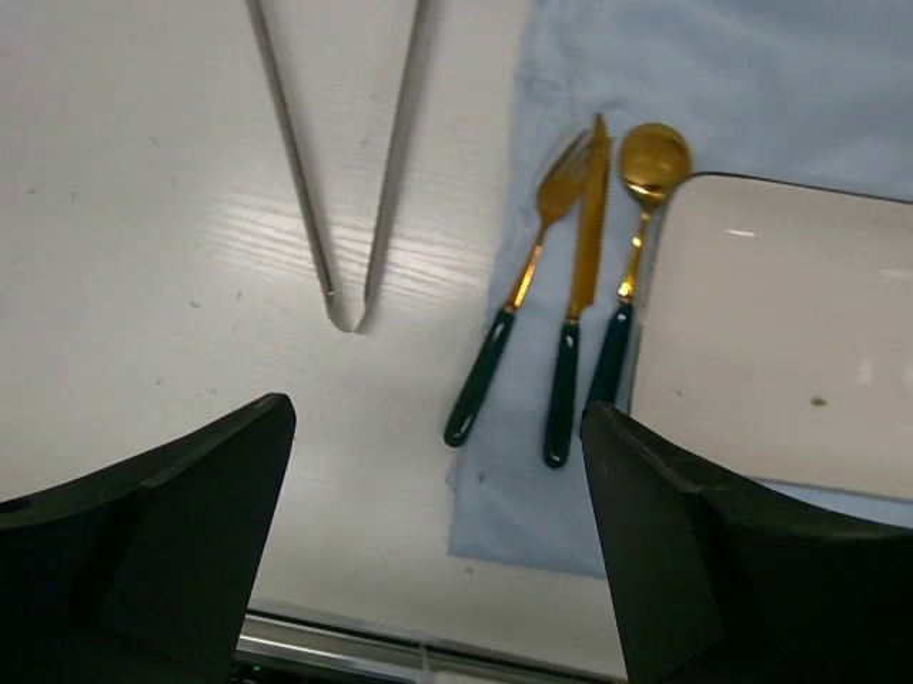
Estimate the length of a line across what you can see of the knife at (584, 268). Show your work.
Actual span ≈ 18.7 cm
Edges: (552, 468), (607, 131)
Apparent span = √((607 − 552)² + (468 − 131)²) = 341 px
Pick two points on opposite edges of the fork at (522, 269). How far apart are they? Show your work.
Actual span ≈ 18.7 cm
Edges: (443, 439), (588, 131)
Apparent span = √((588 − 443)² + (439 − 131)²) = 340 px
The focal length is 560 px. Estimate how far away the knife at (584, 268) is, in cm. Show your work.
Distance = focal length × actual span / apparent span = 560 × 18.7 / 341 = 30.7 cm
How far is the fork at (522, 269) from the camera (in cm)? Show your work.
Distance = focal length × actual span / apparent span = 560 × 18.7 / 340 = 30.8 cm
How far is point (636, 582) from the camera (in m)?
0.10
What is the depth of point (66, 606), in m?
0.07
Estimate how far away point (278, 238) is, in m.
0.31
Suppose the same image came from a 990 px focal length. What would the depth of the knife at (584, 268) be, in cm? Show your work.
Distance = focal length × actual span / apparent span = 990 × 18.7 / 341 = 54.3 cm
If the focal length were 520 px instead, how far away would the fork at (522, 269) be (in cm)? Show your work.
Distance = focal length × actual span / apparent span = 520 × 18.7 / 340 = 28.6 cm
